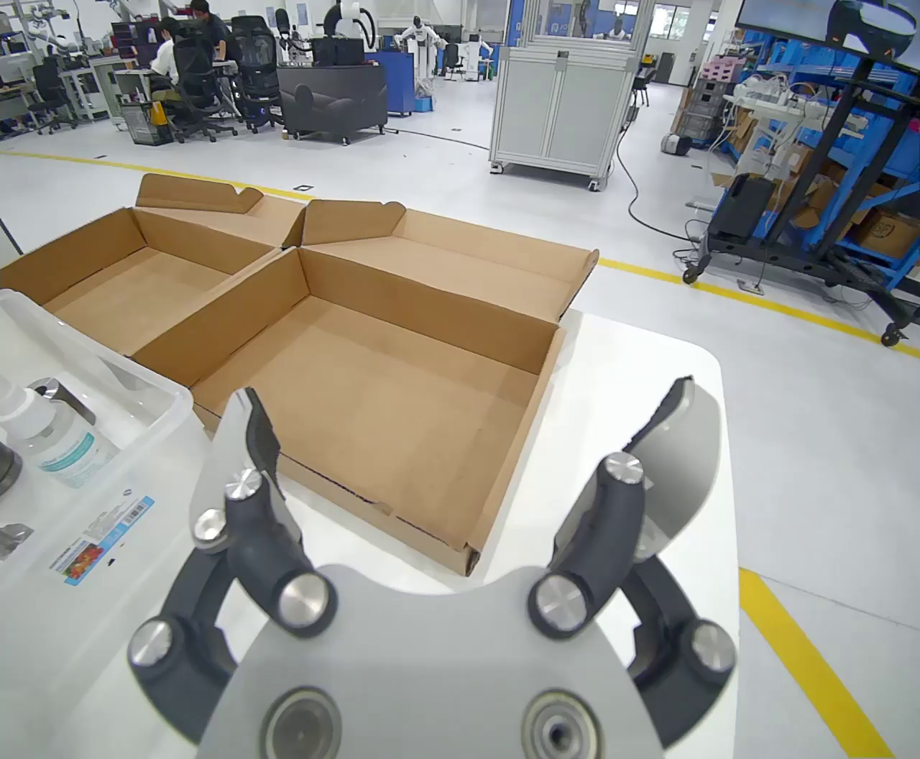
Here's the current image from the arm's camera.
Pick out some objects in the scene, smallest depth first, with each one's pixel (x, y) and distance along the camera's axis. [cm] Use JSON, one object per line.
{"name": "open cardboard box", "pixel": [400, 361], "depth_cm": 38.0}
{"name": "open cardboard box", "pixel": [121, 279], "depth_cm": 47.1}
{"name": "open cardboard box", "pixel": [251, 214], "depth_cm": 66.8}
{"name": "grey metal cabinet", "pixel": [562, 103], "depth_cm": 245.5}
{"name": "black office chair", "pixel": [198, 87], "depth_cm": 349.6}
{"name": "black office chair", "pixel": [257, 62], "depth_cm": 359.6}
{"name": "blue cabinet", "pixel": [398, 66], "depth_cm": 407.6}
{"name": "black office chair", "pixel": [451, 61], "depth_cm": 652.2}

